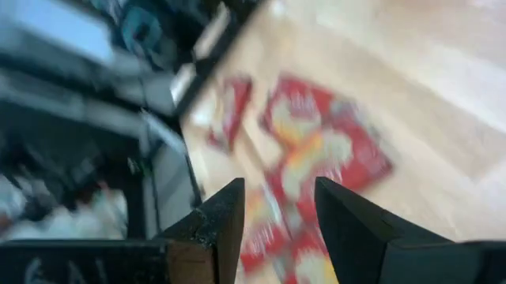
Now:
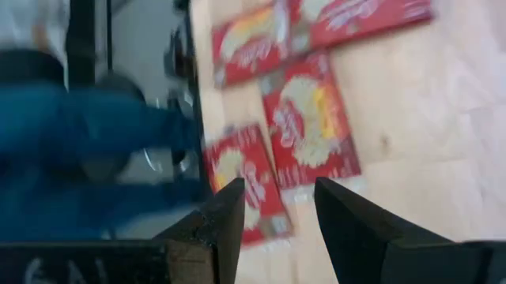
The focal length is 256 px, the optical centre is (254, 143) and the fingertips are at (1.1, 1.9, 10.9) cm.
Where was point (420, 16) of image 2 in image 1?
[383, 164]
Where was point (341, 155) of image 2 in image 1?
out of view
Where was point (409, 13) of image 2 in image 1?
[375, 164]
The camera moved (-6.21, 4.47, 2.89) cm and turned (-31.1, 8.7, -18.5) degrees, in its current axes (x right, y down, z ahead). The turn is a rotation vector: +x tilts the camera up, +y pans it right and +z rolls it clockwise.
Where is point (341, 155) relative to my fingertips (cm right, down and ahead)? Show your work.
In image 1: out of view, so can't triangulate
Depth by eye ≈ 29.2 cm
Right of the camera = (x - centre x) · depth / focal length = (341 - 254) · 29.2 / 256 = 9.9 cm
Down from the camera = (y - centre y) · depth / focal length = (155 - 143) · 29.2 / 256 = 1.4 cm
From the fingertips = (right, down, depth) - fingertips = (9.9, 1.4, 29.2) - (1.1, 1.9, 10.9) = (8.8, -0.5, 18.3) cm
Between the fingers? no
